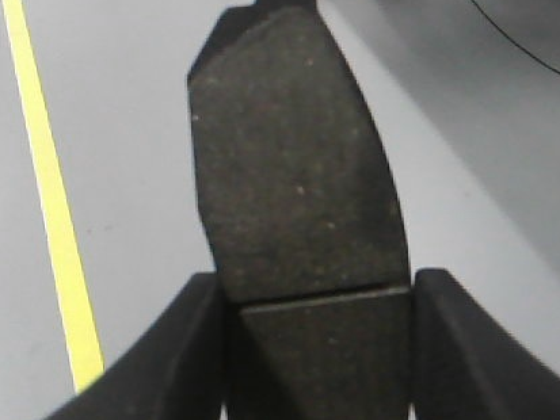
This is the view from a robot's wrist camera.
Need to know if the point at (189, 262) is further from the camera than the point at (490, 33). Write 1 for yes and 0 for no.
0
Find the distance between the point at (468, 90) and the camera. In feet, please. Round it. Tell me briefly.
Looks like 6 ft.
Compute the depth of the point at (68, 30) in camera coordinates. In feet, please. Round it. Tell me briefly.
7 ft or so.
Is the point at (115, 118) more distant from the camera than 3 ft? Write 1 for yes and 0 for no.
1
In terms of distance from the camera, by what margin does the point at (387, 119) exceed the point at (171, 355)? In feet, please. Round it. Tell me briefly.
6 ft more distance.
